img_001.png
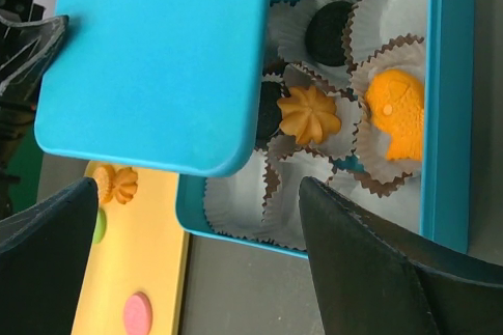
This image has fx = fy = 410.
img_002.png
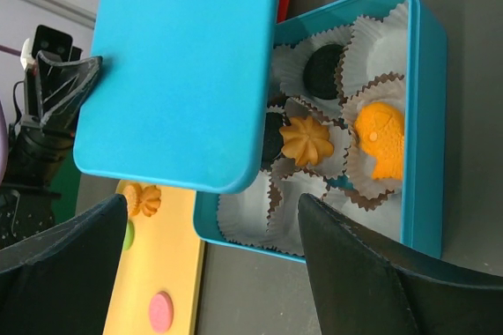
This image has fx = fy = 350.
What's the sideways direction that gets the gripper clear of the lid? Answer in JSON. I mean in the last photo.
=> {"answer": "right"}
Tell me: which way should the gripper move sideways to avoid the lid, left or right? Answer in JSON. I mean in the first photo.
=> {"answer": "right"}
